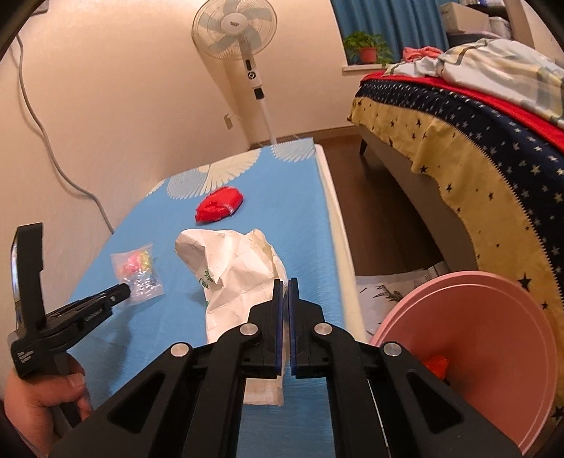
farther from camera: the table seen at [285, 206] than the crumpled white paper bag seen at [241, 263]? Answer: Yes.
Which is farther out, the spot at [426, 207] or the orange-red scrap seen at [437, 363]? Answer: The spot at [426, 207].
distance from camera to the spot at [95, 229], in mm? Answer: Around 358 millimeters.
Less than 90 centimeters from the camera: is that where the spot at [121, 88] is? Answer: Yes.
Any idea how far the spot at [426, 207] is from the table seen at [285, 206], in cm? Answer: Around 37.3 centimeters.
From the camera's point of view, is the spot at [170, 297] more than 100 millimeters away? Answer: Yes.
